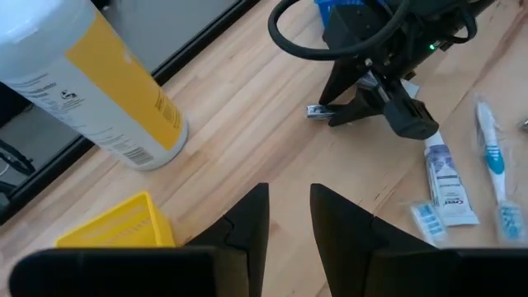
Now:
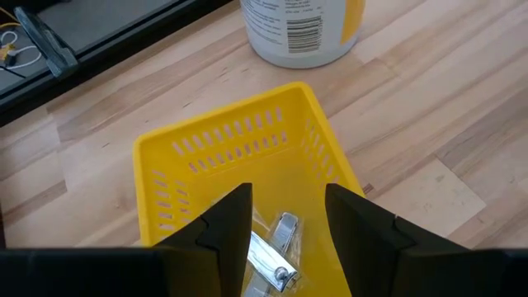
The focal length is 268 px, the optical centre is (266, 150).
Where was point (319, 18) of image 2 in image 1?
[139, 147]
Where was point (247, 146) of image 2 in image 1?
[114, 232]
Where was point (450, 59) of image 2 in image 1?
[238, 141]
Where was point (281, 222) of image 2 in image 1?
hidden
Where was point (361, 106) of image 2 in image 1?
[188, 185]
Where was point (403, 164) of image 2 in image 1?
[209, 217]
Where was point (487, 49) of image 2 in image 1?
[258, 129]
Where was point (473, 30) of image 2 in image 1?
[252, 117]
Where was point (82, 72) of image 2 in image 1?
[15, 205]
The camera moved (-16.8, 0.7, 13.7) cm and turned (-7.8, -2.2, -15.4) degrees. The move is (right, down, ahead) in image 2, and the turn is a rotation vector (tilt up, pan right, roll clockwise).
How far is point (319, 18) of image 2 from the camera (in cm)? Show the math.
Same point in image 1: (139, 147)
Lens distortion: small
With the camera's turn undone = (139, 147) rotated by (7.8, 2.2, 15.4) degrees = (159, 78)
Parallax in x = 159 − 319 = -160 px
Pixels from centre = 159 − 266 = -107 px
Depth = (focal length × move right − pixels from centre × move ahead) ÷ parallax = (268 × (-16.8) − (-107) × 13.7) ÷ (-160) = (-4502.4 − (-1465.9)) ÷ (-160) = -3036.5 ÷ (-160) = 19.0 cm
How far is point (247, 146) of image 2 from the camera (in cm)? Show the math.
Same point in image 1: (114, 232)
Lens distortion: small
With the camera's turn undone = (114, 232) rotated by (7.8, 2.2, 15.4) degrees = (119, 153)
Parallax in x = 119 − 247 = -128 px
Pixels from centre = 119 − 266 = -147 px
Depth = (focal length × move right − pixels from centre × move ahead) ÷ parallax = (268 × (-16.8) − (-147) × 13.7) ÷ (-128) = (-4502.4 − (-2013.9)) ÷ (-128) = -2488.5 ÷ (-128) = 19.4 cm
